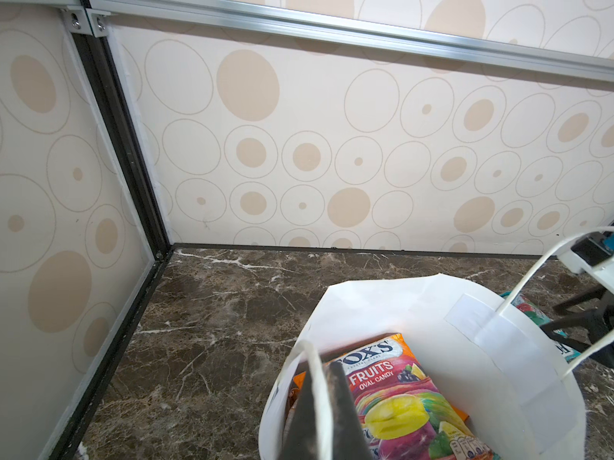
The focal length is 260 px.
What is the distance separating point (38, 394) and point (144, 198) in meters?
0.32

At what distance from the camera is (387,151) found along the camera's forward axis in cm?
53.4

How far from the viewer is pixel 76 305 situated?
41.1 cm

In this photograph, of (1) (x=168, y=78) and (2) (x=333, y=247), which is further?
(2) (x=333, y=247)

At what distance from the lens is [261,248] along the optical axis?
62.8 centimetres

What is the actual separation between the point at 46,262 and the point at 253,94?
37.5cm

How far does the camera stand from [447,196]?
1.982 feet

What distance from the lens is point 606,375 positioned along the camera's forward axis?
44.1cm

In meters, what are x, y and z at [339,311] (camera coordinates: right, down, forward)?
(0.030, 0.069, 0.229)

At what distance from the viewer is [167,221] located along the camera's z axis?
23.98 inches

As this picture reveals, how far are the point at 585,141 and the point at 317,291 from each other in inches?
26.35

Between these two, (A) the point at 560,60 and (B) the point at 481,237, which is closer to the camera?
(A) the point at 560,60

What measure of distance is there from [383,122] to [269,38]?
0.24 meters

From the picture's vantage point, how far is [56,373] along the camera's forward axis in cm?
38.0

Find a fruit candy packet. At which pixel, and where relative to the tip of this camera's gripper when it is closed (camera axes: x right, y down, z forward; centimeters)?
(393, 393), offset (7.1, 8.5, 12.8)

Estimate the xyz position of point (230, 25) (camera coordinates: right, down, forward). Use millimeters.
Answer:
(-109, -274, 376)

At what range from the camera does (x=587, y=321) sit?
29.5cm

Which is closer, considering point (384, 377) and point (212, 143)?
point (384, 377)
